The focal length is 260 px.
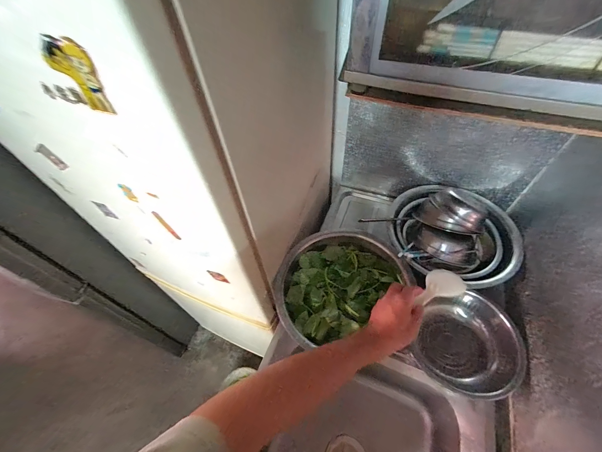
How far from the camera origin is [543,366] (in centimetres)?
50.1

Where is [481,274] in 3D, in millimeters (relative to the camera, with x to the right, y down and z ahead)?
(452, 122, 651)

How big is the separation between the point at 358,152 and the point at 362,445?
842 millimetres

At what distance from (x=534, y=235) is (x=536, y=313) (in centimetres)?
20.7

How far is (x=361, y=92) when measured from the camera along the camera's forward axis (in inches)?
15.46

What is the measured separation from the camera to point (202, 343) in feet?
4.752

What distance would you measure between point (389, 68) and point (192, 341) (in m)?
1.570

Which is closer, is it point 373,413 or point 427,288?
point 427,288

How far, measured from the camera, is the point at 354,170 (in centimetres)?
91.4

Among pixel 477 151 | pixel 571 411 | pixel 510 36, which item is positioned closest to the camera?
pixel 510 36

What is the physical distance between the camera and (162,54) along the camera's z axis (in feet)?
0.727

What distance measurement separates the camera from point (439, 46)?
0.313 metres

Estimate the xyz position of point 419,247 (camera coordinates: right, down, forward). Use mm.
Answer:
(339, 60, 740)

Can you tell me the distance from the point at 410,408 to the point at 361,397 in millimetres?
130

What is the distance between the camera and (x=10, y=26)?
0.422 metres

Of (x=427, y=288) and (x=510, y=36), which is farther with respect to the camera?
(x=427, y=288)

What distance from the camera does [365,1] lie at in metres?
0.282

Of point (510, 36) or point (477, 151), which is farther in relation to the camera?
point (477, 151)

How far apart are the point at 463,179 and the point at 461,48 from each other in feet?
1.913

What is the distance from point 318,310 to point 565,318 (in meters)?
0.476

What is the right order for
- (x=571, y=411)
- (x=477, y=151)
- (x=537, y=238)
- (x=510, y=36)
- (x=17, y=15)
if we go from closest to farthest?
1. (x=510, y=36)
2. (x=571, y=411)
3. (x=17, y=15)
4. (x=537, y=238)
5. (x=477, y=151)

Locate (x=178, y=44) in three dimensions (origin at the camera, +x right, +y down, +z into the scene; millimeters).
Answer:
(-112, -165, 237)

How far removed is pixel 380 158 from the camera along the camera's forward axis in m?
0.842
